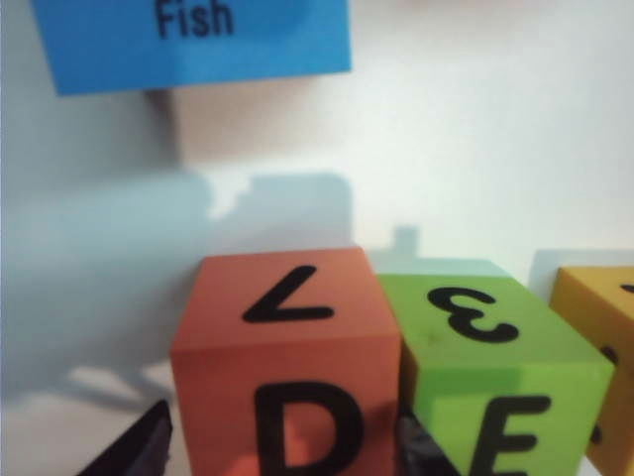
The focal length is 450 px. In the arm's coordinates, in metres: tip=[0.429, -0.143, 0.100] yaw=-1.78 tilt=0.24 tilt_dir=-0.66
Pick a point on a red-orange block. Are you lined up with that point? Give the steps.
Red-orange block: at (287, 368)
Going straight down, the gripper lands at: (281, 403)
Error right in the image ≈ 0.002 m
Error up in the image ≈ 0.010 m
Image right, in the arm's axes = (cos(yaw), sin(yaw)) = (cos(-1.78), sin(-1.78)) = (-0.208, -0.978)
Image up, in the arm's axes = (-sin(yaw), cos(yaw)) = (0.978, -0.208)
Move = error right × image right + error up × image up = 0.002 × (-0.208, -0.978) + 0.010 × (0.978, -0.208) = (0.009, -0.004) m
Target = tip + move = (0.429, -0.143) + (0.009, -0.004) = (0.438, -0.147) m
Length of the move = √(0.009² + (-0.004)²) = 0.010 m
Lined up (within 0.02 m)? 0.010 < 0.02, so yes
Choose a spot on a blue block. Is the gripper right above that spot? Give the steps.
Blue block: at (193, 40)
Going straight down, the gripper lands at: (281, 403)
Error right in the image ≈ -0.014 m
Error up in the image ≈ 0.074 m
Image right, in the arm's axes = (cos(yaw), sin(yaw)) = (cos(-1.78), sin(-1.78)) = (-0.208, -0.978)
Image up, in the arm's axes = (-sin(yaw), cos(yaw)) = (0.978, -0.208)
Move = error right × image right + error up × image up = -0.014 × (-0.208, -0.978) + 0.074 × (0.978, -0.208) = (0.075, -0.002) m
Target = tip + move = (0.429, -0.143) + (0.075, -0.002) = (0.504, -0.145) m
Length of the move = √(0.075² + (-0.002)²) = 0.075 m
Lined up (within 0.02 m)? 0.075 ≥ 0.02, so no
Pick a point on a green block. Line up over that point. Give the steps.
Green block: at (494, 368)
Going straight down, the gripper lands at: (281, 403)
Error right in the image ≈ 0.050 m
Error up in the image ≈ 0.005 m
Image right, in the arm's axes = (cos(yaw), sin(yaw)) = (cos(-1.78), sin(-1.78)) = (-0.208, -0.978)
Image up, in the arm's axes = (-sin(yaw), cos(yaw)) = (0.978, -0.208)
Move = error right × image right + error up × image up = 0.050 × (-0.208, -0.978) + 0.005 × (0.978, -0.208) = (-0.006, -0.050) m
Target = tip + move = (0.429, -0.143) + (-0.006, -0.050) = (0.423, -0.193) m
Length of the move = √((-0.006)² + (-0.050)²) = 0.050 m
Lined up already (within 0.02 m)? 0.050 ≥ 0.02, so no
